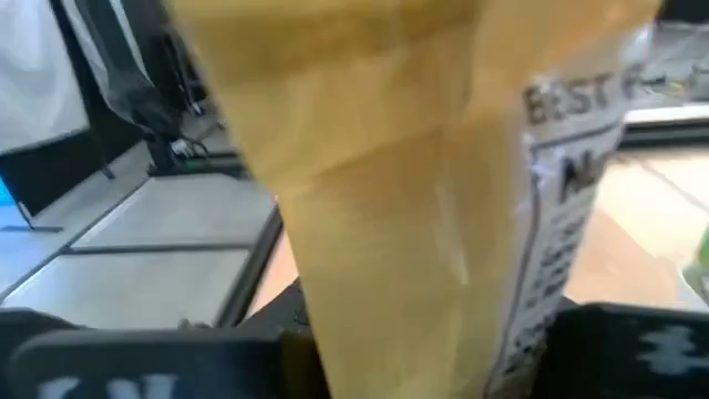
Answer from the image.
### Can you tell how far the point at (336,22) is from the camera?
41 mm

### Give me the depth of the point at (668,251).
344 mm

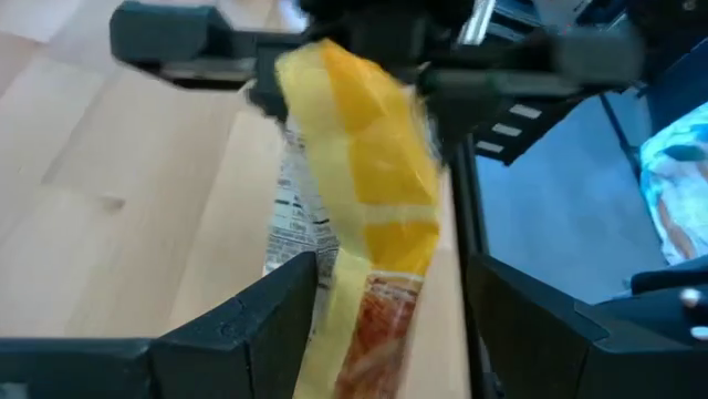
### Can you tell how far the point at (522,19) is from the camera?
466 mm

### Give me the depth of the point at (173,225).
228 mm

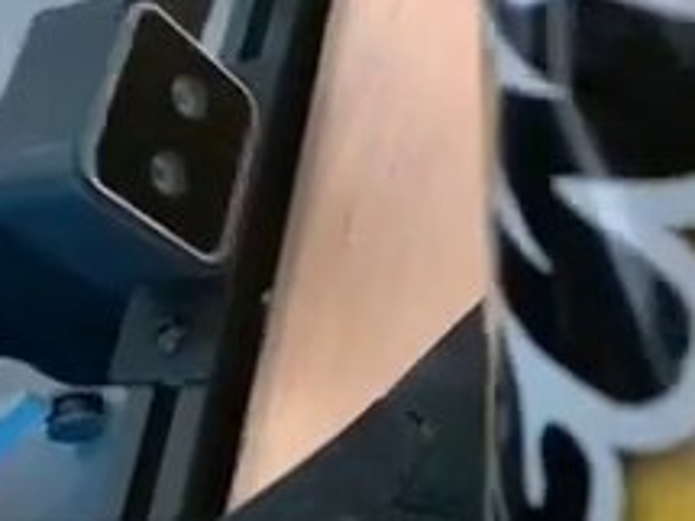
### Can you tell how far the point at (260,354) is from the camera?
239 mm

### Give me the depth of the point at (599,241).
53 mm

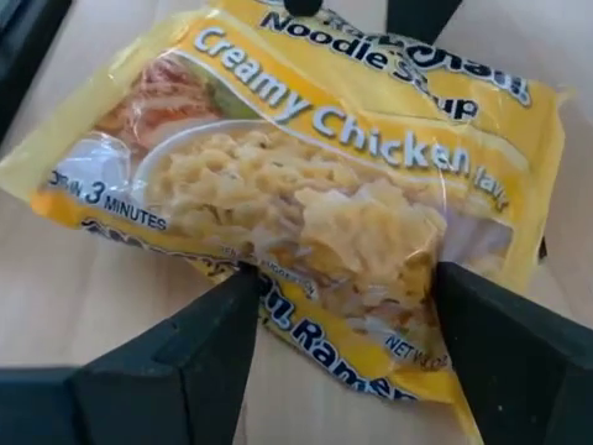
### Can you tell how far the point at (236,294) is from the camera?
88 mm

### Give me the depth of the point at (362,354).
100 mm

